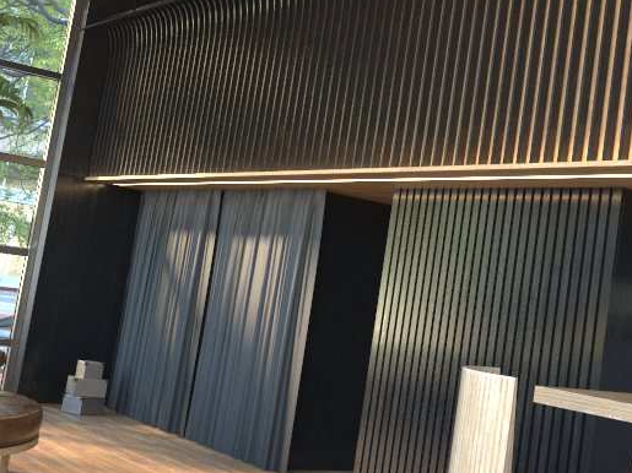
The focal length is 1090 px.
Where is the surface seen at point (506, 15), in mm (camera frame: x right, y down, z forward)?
(1021, -1203, 5793)

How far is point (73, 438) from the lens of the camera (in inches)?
334

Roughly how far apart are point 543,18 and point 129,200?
19.5 feet

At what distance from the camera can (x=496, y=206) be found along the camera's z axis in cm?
635

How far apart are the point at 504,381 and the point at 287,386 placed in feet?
17.0

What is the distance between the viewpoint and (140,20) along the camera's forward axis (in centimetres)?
988

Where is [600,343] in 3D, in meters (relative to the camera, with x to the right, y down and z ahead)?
(1.46, 0.56, 5.49)

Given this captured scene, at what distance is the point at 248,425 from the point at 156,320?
1.93 metres

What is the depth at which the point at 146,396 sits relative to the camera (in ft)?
32.1

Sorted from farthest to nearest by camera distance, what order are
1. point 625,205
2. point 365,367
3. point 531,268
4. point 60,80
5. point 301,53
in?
point 60,80, point 365,367, point 301,53, point 531,268, point 625,205

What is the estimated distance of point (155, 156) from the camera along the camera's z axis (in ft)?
30.7

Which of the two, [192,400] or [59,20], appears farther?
[59,20]

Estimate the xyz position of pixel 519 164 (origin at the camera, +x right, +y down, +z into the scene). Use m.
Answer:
(1.02, -0.36, 5.42)

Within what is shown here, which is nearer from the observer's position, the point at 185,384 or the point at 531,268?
the point at 531,268

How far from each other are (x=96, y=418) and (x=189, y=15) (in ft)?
11.4

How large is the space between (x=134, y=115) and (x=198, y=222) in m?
1.14

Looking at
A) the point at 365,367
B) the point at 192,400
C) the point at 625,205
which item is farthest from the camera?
the point at 192,400

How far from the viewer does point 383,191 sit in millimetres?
7553

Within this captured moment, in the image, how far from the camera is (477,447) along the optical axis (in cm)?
285

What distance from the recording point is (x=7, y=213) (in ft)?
33.9

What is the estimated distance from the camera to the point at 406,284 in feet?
22.9

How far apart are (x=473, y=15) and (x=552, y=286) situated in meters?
1.59

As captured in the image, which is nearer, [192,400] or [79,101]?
[192,400]
